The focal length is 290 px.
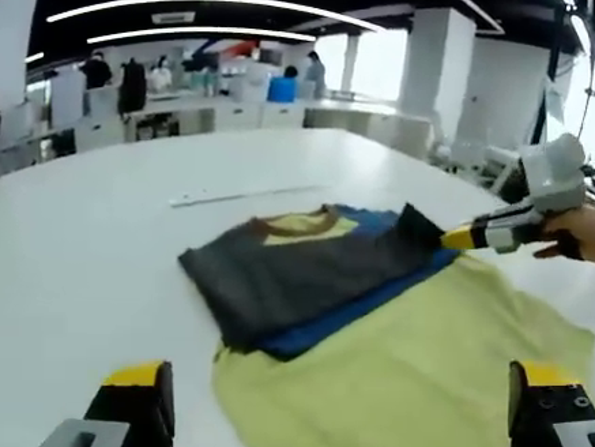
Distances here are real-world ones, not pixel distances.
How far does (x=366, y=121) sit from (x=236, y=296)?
2.858m

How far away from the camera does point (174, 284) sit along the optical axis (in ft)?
0.926

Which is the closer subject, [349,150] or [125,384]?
[125,384]

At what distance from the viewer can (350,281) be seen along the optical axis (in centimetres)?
29.3

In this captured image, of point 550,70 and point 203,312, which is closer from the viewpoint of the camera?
point 203,312

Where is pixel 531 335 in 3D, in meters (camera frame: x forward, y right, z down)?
(0.219, 0.251, 0.120)

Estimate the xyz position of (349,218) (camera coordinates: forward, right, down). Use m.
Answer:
(0.423, 0.076, -0.007)

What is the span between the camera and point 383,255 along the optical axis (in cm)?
33.9

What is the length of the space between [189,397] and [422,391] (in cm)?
17.7

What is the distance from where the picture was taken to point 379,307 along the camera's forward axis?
267mm

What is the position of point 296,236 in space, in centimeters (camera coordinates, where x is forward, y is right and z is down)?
(37.1, -0.2, 1.6)

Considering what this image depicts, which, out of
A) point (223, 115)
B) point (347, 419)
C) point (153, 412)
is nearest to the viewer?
point (153, 412)

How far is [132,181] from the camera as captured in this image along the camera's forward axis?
0.538 meters

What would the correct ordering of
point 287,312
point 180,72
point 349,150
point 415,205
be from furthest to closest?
1. point 180,72
2. point 349,150
3. point 415,205
4. point 287,312

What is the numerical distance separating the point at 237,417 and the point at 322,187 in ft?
1.453

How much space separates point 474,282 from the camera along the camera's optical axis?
304mm

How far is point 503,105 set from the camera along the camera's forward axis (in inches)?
127.78

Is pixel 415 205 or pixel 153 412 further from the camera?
pixel 415 205

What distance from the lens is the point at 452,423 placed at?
0.151 m

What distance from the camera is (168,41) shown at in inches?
179.94

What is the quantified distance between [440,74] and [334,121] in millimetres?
1881

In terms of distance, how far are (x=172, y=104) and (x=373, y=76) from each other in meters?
3.944

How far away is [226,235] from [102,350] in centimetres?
20.9
